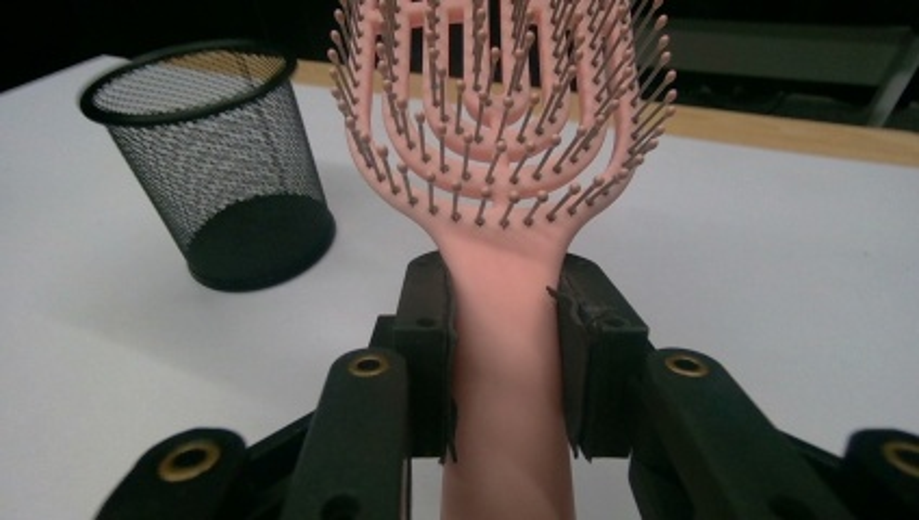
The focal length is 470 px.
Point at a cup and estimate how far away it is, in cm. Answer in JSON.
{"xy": [196, 109], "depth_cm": 18.0}
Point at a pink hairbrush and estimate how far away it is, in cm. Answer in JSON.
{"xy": [484, 159], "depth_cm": 9.0}
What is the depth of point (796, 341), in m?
0.201
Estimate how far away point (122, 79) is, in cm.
21.6
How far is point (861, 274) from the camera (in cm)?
22.7
